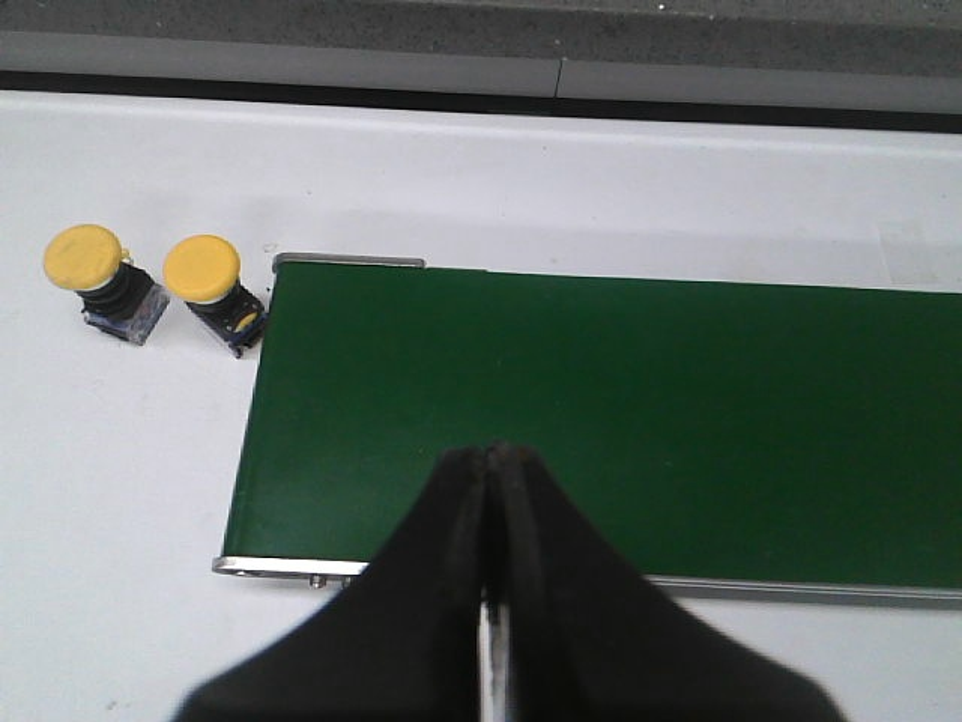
Q1. Do you know how wide the yellow button at 202,266 is (m)? Digits only.
A1. 0.04

